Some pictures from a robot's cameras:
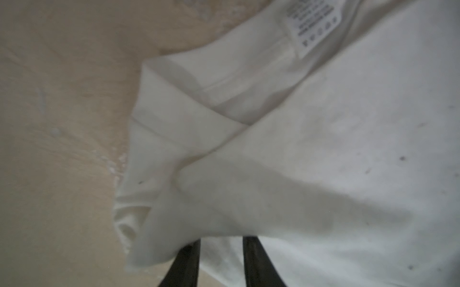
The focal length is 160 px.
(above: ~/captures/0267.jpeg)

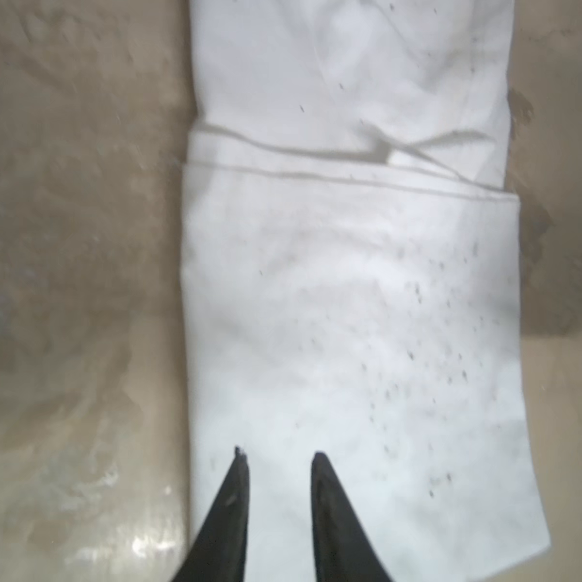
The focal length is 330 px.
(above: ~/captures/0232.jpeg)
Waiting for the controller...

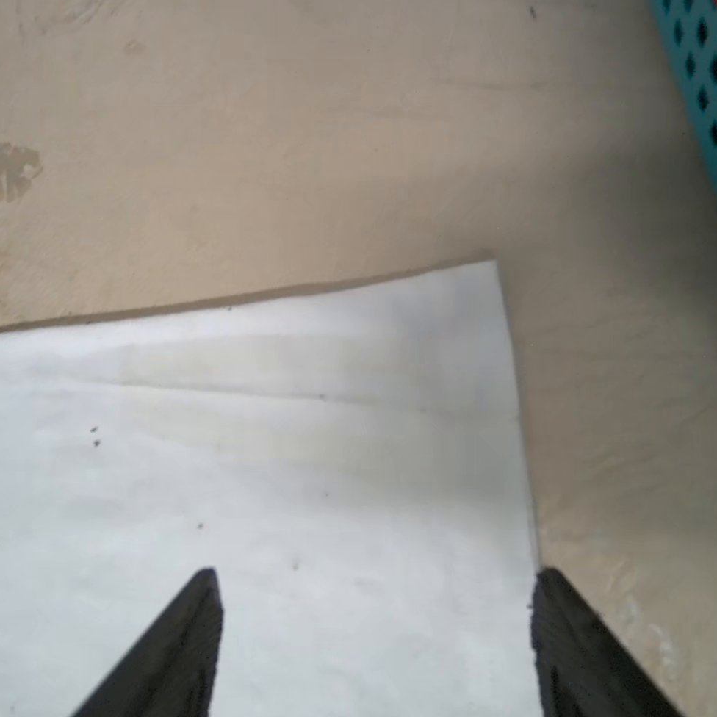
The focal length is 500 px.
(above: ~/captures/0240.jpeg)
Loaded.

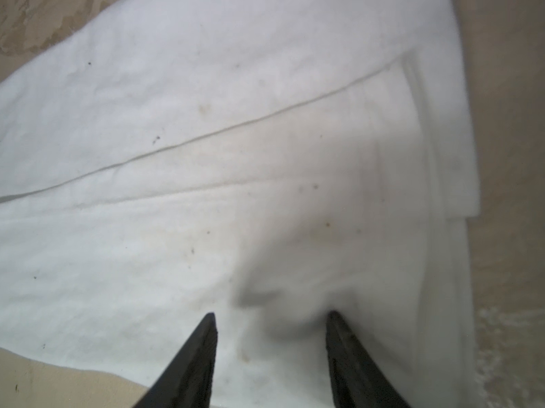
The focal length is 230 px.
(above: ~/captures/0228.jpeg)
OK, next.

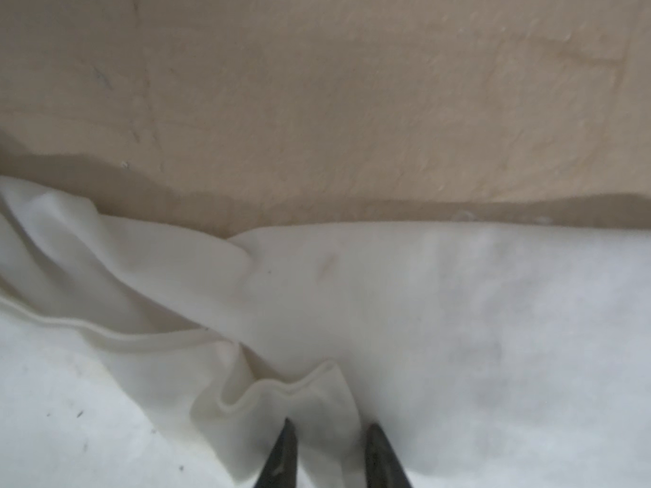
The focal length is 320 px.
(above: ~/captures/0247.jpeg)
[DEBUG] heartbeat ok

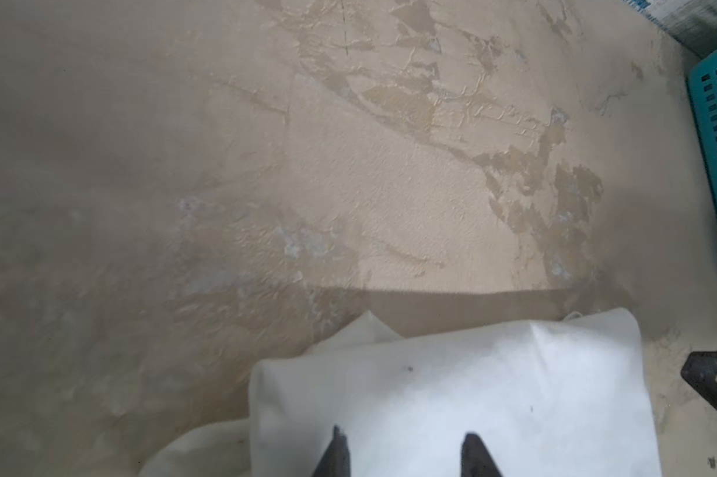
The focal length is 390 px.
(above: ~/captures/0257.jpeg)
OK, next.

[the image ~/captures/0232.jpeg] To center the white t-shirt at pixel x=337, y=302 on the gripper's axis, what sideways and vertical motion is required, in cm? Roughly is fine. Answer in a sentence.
The horizontal and vertical correction to target the white t-shirt at pixel x=337, y=302 is 3 cm right and 1 cm up.
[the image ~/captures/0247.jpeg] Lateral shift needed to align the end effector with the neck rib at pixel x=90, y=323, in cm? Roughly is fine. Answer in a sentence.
The left-right offset of the neck rib at pixel x=90, y=323 with respect to the end effector is 7 cm left.
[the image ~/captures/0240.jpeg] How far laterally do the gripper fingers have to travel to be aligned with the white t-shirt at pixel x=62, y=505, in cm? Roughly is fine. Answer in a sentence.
Laterally, the white t-shirt at pixel x=62, y=505 lies away from the gripper tips by 11 cm left.
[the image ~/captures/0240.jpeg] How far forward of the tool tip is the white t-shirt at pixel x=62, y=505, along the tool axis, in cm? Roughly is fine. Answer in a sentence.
Along the tool axis, the white t-shirt at pixel x=62, y=505 sits beyond the tool tip by 7 cm.
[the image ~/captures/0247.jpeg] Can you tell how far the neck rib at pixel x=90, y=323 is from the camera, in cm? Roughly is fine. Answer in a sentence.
Measured from the camera, the neck rib at pixel x=90, y=323 is 10 cm away.
